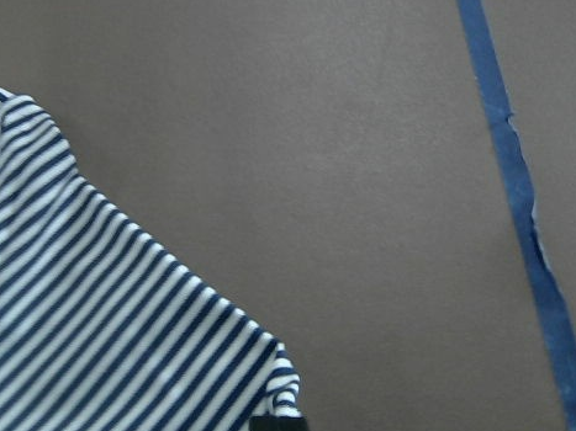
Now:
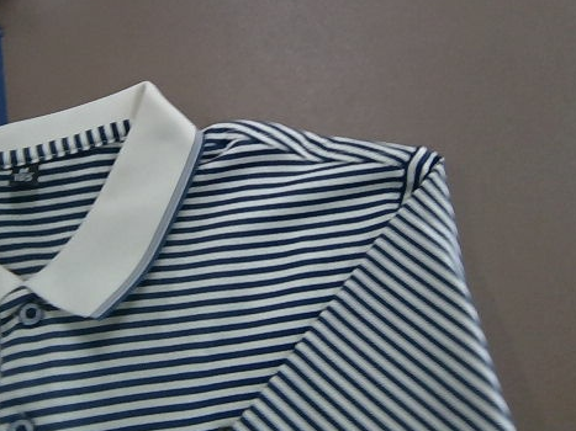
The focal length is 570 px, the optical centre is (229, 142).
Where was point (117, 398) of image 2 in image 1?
out of view
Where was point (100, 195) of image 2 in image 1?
out of view
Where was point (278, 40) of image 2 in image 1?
out of view
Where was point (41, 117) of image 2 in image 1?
out of view
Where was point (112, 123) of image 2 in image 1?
out of view
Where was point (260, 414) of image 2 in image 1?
out of view
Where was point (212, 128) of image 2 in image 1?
out of view
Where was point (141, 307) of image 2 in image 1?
out of view
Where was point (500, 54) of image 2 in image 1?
[201, 0]
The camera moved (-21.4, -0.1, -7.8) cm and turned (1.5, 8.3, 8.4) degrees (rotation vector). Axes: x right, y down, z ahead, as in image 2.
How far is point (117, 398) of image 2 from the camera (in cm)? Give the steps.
Match in image 1: out of view, so can't triangulate
Depth ≈ 25.3 cm
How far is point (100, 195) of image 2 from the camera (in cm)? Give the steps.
Match in image 1: out of view, so can't triangulate
Depth ≈ 29.0 cm
